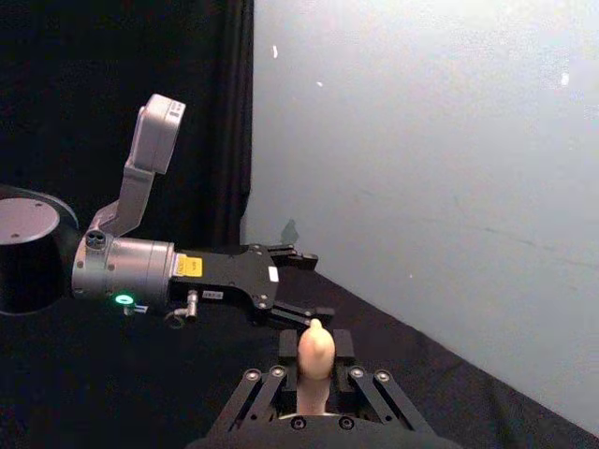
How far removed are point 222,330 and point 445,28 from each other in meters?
0.514

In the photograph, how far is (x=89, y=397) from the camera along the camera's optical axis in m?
0.377

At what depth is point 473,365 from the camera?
48.8cm

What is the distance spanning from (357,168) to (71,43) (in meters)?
0.658

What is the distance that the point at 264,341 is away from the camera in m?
0.484

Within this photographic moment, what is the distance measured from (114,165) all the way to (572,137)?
864mm

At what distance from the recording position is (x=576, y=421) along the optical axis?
398 millimetres

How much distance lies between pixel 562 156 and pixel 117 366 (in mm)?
551

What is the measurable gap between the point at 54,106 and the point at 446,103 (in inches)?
30.66

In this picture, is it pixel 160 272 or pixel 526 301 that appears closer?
pixel 160 272

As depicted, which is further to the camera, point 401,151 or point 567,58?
point 401,151

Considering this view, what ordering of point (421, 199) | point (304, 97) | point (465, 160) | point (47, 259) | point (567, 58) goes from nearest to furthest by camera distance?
point (47, 259) < point (567, 58) < point (465, 160) < point (421, 199) < point (304, 97)

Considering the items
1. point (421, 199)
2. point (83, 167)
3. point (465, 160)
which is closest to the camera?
point (465, 160)

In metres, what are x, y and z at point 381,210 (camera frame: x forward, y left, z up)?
(0.609, -0.139, 0.024)

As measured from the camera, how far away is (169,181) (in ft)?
3.039

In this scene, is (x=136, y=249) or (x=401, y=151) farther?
(x=401, y=151)

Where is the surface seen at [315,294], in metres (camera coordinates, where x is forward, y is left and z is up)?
(0.645, -0.032, -0.122)

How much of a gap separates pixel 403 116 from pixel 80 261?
0.474 meters

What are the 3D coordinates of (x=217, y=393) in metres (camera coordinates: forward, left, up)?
(0.393, 0.085, -0.181)

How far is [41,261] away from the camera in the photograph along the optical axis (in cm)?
27.1

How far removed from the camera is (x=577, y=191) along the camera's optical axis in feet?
1.264

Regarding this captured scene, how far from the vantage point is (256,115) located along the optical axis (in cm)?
92.6

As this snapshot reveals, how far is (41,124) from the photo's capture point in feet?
2.547
